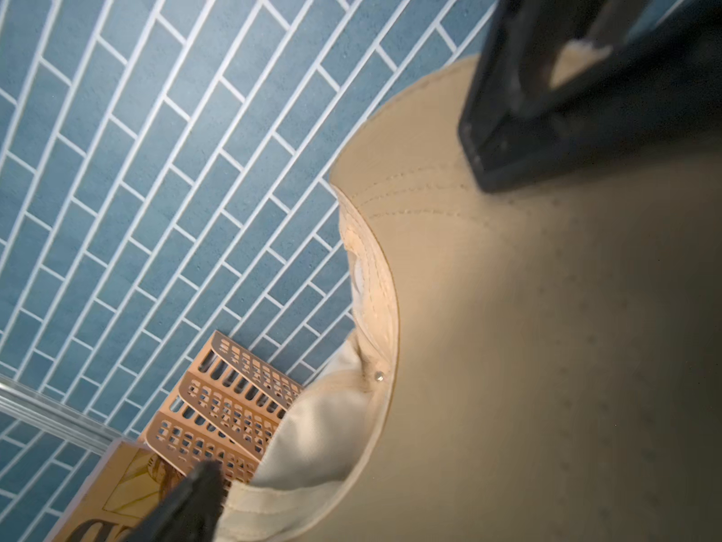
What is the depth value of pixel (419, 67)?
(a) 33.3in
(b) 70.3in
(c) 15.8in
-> c
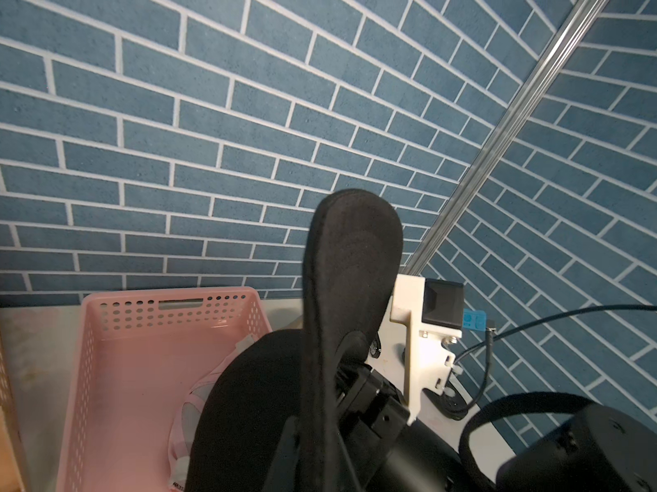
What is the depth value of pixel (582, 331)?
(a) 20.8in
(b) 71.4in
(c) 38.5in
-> a
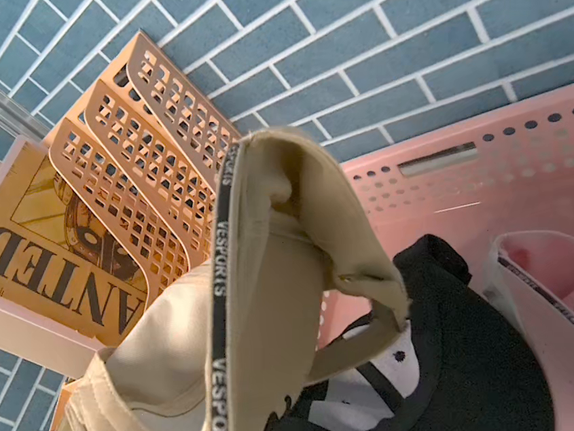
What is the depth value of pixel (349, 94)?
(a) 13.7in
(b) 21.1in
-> b
